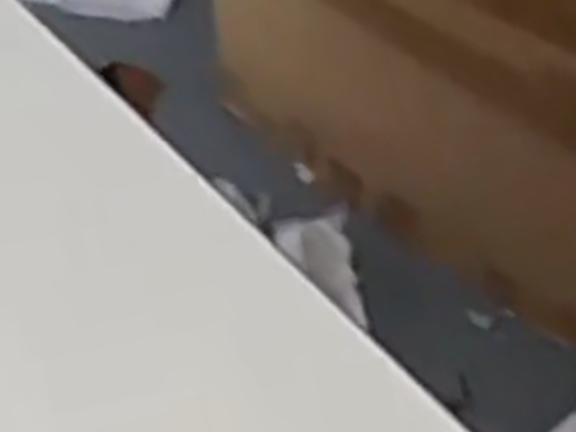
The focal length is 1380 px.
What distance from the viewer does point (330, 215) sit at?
1726 millimetres

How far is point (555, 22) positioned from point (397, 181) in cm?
37.6

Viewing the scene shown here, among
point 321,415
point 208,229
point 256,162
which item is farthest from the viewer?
point 256,162

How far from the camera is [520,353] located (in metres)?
1.610

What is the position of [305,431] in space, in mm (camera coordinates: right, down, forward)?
(8, 85, 559)

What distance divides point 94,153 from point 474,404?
1.021 m

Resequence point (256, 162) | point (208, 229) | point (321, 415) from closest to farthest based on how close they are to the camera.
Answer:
point (321, 415), point (208, 229), point (256, 162)

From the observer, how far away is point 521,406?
158.9cm

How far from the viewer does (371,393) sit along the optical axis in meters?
0.564

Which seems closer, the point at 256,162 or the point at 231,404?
the point at 231,404

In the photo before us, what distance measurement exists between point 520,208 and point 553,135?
0.126 meters

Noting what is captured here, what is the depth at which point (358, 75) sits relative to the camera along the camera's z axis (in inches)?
63.28

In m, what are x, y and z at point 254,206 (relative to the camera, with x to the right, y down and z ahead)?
(-0.041, -0.013, 1.786)

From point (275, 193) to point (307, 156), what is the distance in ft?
0.227

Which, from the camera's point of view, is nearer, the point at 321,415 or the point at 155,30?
the point at 321,415

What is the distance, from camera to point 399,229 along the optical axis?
1698 millimetres

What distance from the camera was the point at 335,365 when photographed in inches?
22.70

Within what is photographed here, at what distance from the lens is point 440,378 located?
1.615m

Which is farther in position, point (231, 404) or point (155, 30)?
point (155, 30)

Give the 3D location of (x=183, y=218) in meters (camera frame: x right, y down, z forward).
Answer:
(-0.046, 0.001, 0.632)

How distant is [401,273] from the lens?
168.3cm

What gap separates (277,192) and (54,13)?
464 millimetres

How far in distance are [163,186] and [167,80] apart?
1321mm
